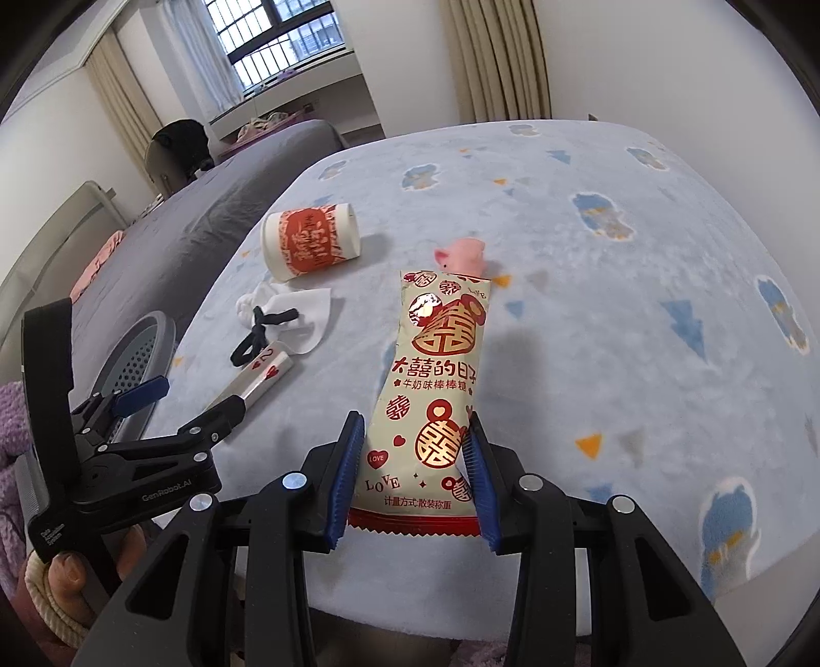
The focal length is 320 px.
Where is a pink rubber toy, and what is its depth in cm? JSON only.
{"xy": [462, 258], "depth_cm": 20.7}
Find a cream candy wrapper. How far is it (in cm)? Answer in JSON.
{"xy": [411, 489], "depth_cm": 9.5}
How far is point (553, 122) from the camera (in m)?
0.430
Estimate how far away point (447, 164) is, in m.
0.378
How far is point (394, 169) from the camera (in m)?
0.413
